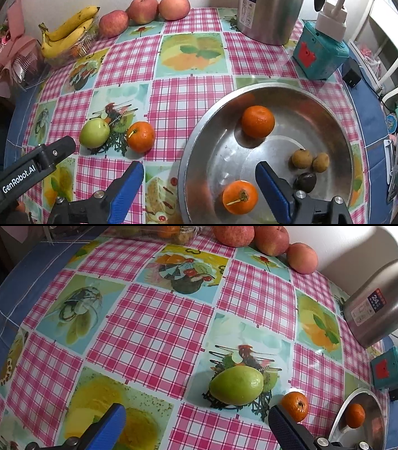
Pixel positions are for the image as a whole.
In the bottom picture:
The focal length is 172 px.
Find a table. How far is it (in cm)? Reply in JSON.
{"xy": [148, 331], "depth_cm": 19.7}
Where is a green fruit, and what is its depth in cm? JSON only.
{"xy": [236, 386], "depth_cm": 15.2}
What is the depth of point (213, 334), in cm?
20.6
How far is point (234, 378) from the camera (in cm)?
15.5
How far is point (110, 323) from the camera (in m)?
0.19
